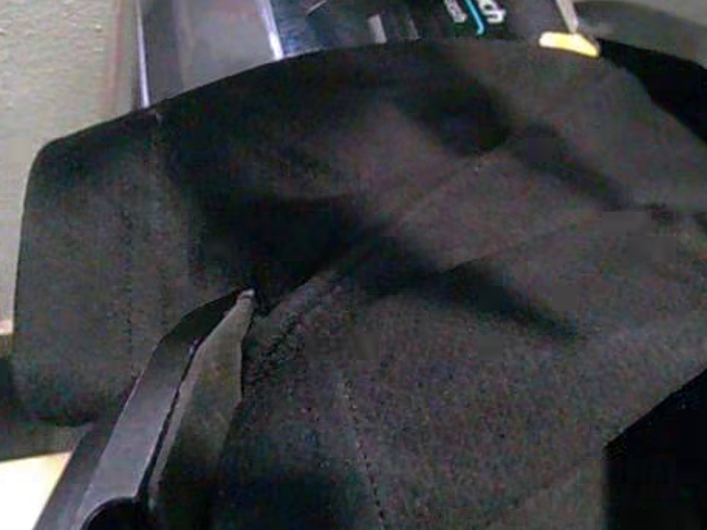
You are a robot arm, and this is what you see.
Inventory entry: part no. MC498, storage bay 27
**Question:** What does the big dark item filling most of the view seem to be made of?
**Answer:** It seems to be made of woven fabric.

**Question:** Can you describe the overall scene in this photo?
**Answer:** A large piece of dark material with stitched seams fills most of the view, with shadows falling across it. A dark, pointed gripper finger reaches in from the lower left. Behind the material are a shiny, clear-looking surface, a dark area with partial white and teal lettering, and a small yellowish piece.

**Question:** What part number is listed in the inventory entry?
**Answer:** The part number listed is MC498.

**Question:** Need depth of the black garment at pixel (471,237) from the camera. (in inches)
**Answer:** 4.1 inches

